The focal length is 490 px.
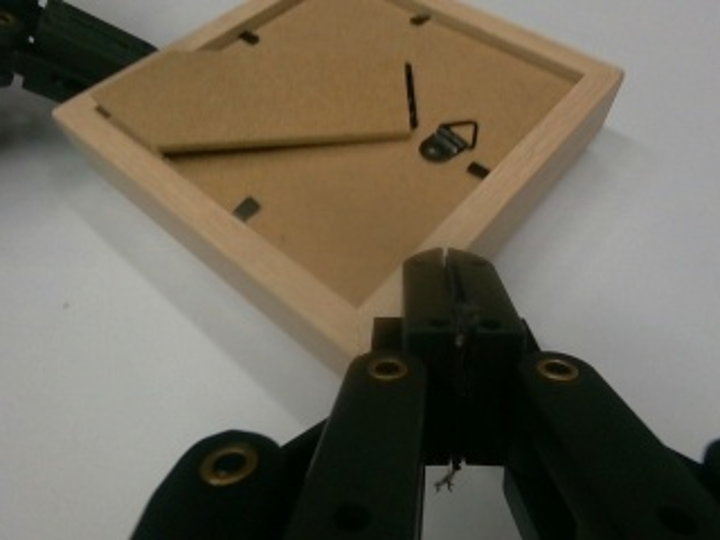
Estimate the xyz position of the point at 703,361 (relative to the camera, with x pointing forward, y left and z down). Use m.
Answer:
(0.123, -0.091, 0.024)

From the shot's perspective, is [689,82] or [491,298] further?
[689,82]

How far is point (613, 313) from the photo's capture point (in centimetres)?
13.2

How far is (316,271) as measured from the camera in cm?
9.9

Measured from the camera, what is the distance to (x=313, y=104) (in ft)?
0.47

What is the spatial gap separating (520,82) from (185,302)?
12.0 cm

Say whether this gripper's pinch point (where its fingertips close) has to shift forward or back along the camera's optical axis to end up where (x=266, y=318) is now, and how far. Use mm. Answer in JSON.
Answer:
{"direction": "forward", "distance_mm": 29}

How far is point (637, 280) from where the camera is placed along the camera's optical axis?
137mm

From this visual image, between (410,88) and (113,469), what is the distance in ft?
0.42

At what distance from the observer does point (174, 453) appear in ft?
0.40

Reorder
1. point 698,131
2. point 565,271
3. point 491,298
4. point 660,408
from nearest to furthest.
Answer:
point 491,298 → point 660,408 → point 565,271 → point 698,131

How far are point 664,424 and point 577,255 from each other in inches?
2.05

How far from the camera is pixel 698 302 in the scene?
13.2cm

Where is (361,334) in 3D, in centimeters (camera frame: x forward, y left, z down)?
(8.9, 0.0, 1.2)

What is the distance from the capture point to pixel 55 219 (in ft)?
0.54

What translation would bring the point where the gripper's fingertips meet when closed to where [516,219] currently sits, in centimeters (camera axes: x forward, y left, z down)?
(1.7, -2.5, -2.0)

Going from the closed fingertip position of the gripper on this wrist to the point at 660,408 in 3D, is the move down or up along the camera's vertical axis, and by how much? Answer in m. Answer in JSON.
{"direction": "down", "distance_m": 0.029}

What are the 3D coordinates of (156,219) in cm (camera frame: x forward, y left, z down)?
(14.5, 5.8, -1.5)

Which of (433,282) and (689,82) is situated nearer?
(433,282)

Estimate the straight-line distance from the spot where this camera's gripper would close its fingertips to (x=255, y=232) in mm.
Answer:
45

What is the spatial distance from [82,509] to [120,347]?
0.04 metres

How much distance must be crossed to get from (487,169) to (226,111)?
75mm

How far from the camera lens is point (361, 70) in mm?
151

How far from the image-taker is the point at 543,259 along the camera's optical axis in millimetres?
144

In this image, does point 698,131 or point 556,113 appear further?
point 698,131

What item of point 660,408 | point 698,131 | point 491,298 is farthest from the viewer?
point 698,131

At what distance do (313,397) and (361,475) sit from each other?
0.08m
